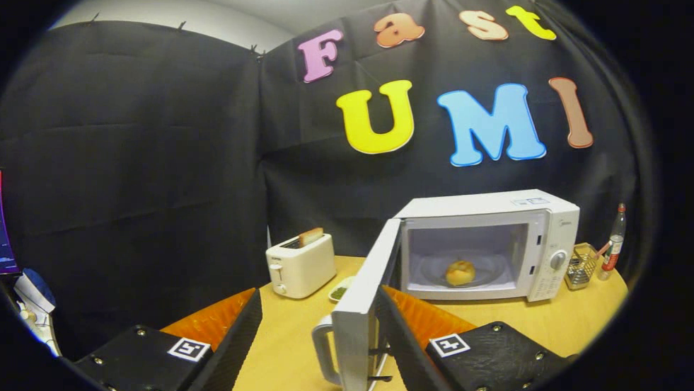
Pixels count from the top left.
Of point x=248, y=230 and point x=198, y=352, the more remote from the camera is point x=248, y=230.
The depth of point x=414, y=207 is 534 mm.
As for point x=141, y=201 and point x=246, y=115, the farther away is point x=246, y=115.
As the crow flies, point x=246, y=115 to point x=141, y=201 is 667 mm.
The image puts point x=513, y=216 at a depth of 350 mm.
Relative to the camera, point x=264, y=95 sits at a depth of 1052 mm.
